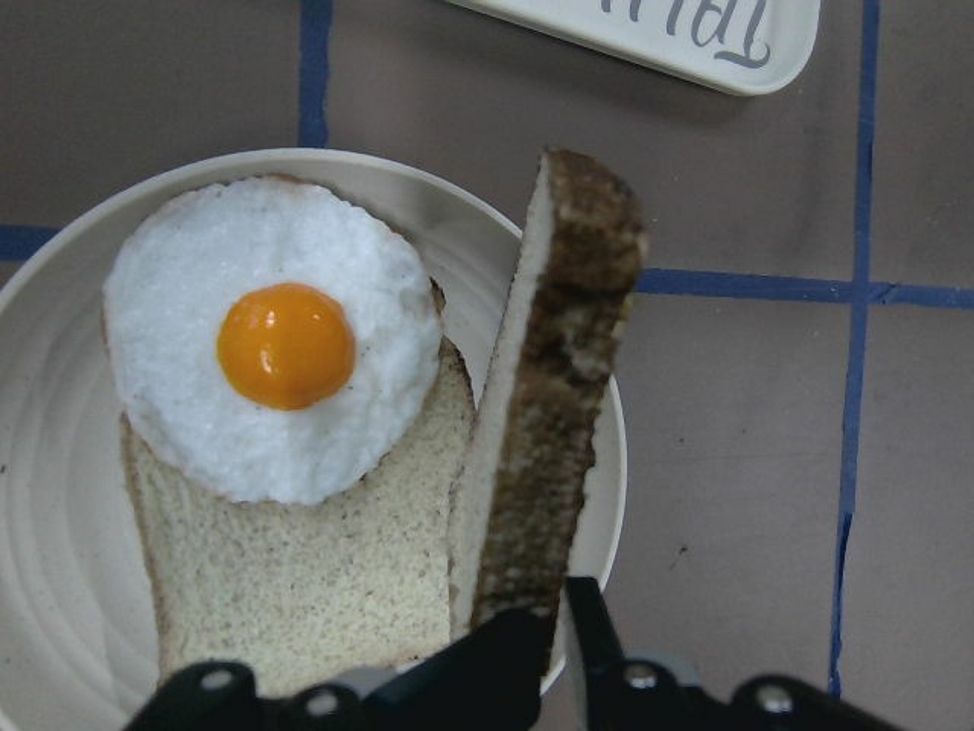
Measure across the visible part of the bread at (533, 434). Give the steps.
Actual size ~ 9.0 cm
Endpoints: (489, 617), (599, 165)
Apparent size = sqrt((599 - 489)**2 + (617 - 165)**2) = 465 px
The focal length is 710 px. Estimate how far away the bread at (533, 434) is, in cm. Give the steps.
Distance = focal length * actual size / apparent size = 710 * 9.0 / 465 = 13.7 cm
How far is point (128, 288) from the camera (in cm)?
18.3
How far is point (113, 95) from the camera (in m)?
0.20
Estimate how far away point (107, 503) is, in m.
0.20
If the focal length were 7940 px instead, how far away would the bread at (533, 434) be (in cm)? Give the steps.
Distance = focal length * actual size / apparent size = 7940 * 9.0 / 465 = 153.7 cm
